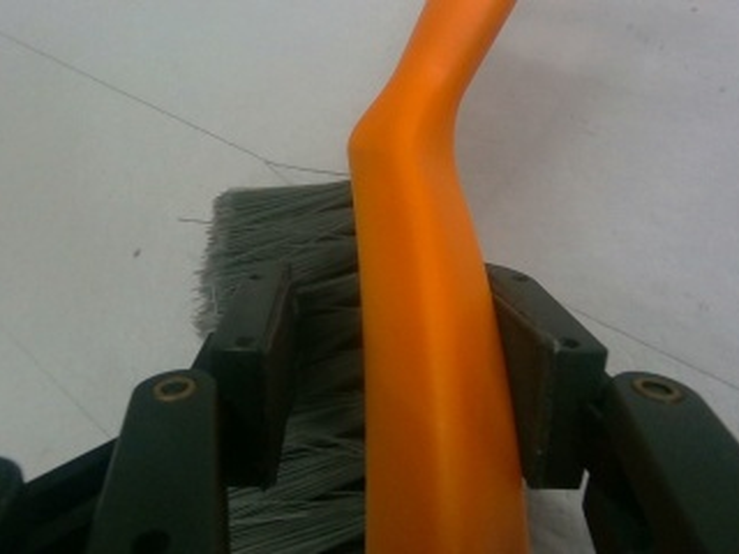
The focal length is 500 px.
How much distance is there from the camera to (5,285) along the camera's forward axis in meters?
0.16

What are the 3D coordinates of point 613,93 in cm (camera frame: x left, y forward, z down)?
(-6.7, 14.3, -5.1)

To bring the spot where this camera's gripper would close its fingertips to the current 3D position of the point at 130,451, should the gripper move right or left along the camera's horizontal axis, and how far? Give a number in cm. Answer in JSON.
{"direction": "left", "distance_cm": 2.9}

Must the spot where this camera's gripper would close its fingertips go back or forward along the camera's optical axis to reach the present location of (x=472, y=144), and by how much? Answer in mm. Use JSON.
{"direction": "forward", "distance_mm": 33}

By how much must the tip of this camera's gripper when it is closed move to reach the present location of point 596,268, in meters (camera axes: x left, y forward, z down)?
(-0.053, 0.012, -0.008)

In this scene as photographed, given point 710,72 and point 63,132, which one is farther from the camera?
point 63,132

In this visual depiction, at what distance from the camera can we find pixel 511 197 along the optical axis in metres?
0.14

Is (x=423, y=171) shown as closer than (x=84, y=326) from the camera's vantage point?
Yes

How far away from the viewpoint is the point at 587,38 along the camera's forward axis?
0.15 m

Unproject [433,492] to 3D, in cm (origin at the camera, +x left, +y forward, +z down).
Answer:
(-0.9, 7.1, 3.0)

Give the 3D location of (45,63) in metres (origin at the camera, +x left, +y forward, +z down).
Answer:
(0.141, 0.208, -0.093)

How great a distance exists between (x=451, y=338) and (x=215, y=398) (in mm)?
37

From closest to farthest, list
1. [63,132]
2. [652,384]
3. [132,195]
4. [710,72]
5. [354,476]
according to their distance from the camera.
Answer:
[652,384]
[354,476]
[710,72]
[132,195]
[63,132]

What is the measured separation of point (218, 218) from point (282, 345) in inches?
3.28

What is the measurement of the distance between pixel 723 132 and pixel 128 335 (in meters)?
0.17

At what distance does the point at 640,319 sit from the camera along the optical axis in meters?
0.12

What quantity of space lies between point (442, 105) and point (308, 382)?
6.6 cm

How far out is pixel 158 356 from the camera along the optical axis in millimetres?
141

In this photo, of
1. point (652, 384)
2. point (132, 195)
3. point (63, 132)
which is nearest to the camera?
point (652, 384)

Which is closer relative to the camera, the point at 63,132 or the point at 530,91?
the point at 530,91

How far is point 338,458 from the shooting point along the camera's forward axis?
9.8 centimetres

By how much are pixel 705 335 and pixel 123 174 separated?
0.18 meters

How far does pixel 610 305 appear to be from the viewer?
4.75 inches

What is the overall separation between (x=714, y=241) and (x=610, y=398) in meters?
0.07

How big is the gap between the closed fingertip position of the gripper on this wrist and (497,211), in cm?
4.7

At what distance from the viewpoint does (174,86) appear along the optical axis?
18.3 centimetres

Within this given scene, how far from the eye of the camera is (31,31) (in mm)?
220
